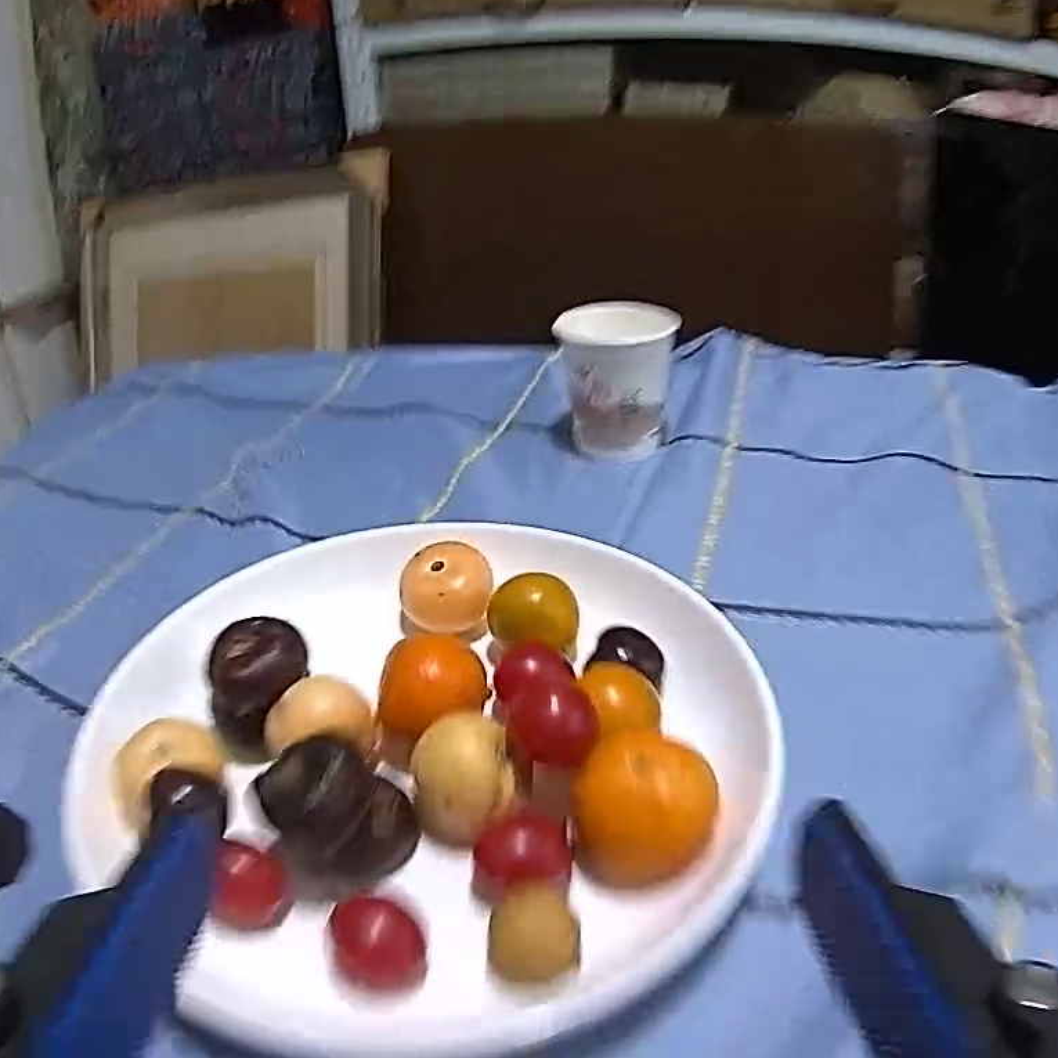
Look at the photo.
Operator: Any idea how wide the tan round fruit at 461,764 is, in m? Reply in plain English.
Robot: The tan round fruit at 461,764 measures 0.033 metres across.
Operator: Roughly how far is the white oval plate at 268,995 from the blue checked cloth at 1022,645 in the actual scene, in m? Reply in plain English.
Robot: The distance of the white oval plate at 268,995 from the blue checked cloth at 1022,645 is about 0.337 metres.
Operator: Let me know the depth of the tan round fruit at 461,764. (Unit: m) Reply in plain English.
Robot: The estimated depth of the tan round fruit at 461,764 from the camera is 0.266 metres.
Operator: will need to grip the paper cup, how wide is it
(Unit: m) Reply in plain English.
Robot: The paper cup is roughly 0.059 metres across.
